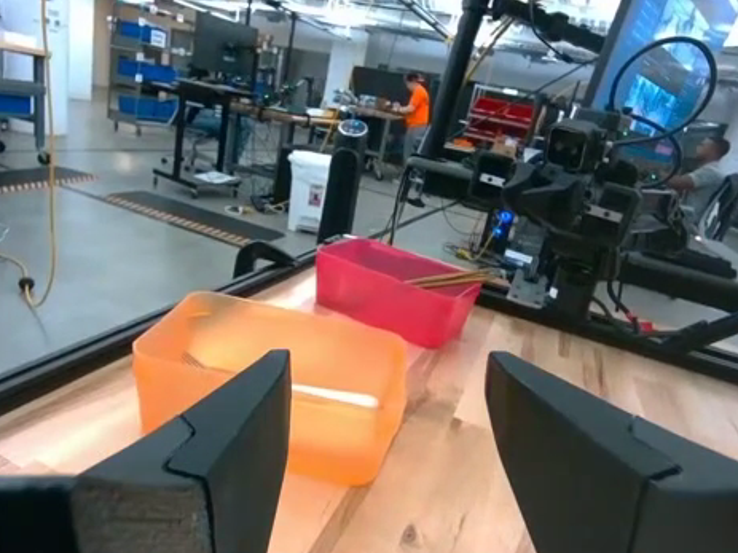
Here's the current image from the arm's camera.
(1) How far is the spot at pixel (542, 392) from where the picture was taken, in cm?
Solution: approx. 8 centimetres
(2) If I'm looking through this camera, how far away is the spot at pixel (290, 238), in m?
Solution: approx. 3.84 metres
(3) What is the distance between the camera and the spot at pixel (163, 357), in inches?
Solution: approx. 15 inches
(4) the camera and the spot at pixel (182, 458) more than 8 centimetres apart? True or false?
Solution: false
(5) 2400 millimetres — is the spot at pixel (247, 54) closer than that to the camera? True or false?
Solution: false
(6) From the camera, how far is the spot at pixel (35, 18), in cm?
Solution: approx. 486 centimetres
